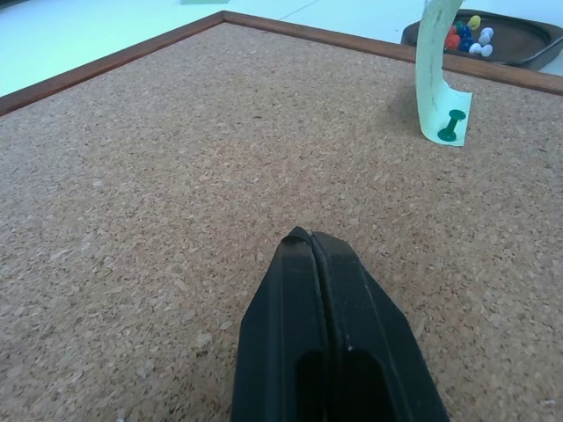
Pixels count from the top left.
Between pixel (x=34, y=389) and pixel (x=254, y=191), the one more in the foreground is pixel (x=34, y=389).
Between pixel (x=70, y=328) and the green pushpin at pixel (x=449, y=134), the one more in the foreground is pixel (x=70, y=328).
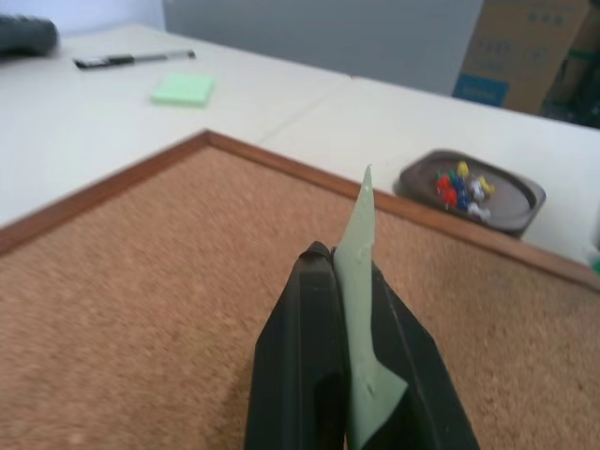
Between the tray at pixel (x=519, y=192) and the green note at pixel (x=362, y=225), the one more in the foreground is the green note.
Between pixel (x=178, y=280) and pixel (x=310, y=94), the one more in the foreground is pixel (x=178, y=280).
